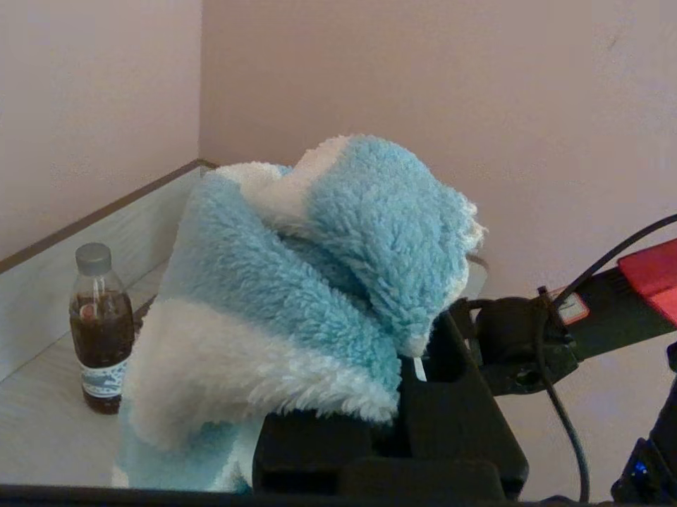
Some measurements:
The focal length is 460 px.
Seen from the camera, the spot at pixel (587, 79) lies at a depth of 58.6 centimetres.
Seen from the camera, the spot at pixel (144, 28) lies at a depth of 62.8 centimetres.
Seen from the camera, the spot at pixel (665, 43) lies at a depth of 54.4 centimetres.
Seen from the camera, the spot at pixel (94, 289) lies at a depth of 46.7 centimetres.
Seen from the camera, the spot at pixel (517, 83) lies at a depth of 61.5 centimetres.
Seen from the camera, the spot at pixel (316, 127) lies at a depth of 74.1 centimetres.
